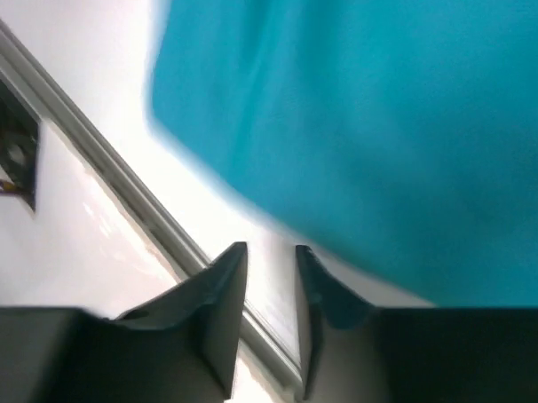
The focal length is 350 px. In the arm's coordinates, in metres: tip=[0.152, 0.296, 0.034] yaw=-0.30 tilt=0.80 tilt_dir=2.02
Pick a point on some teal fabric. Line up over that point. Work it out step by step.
Teal fabric: pixel (395, 126)
Spot straight below the gripper: (300, 236)
Error right in the image ≈ 0.041 m
Error up in the image ≈ 0.054 m
Image right, in the arm's axes = (cos(yaw), sin(yaw)) = (cos(-0.30), sin(-0.30)) = (0.955, -0.296)
Image up, in the arm's axes = (-sin(yaw), cos(yaw)) = (0.296, 0.955)
Move = error right * image right + error up * image up = 0.041 * (0.955, -0.296) + 0.054 * (0.296, 0.955) = (0.055, 0.039) m
New position = tip + move = (0.152, 0.296) + (0.055, 0.039) = (0.207, 0.335) m
Distance to move = sqrt(0.055^2 + 0.039^2) = 0.067 m
Lined up before the move (within 0.02 m)? 0.067 >= 0.02, so no
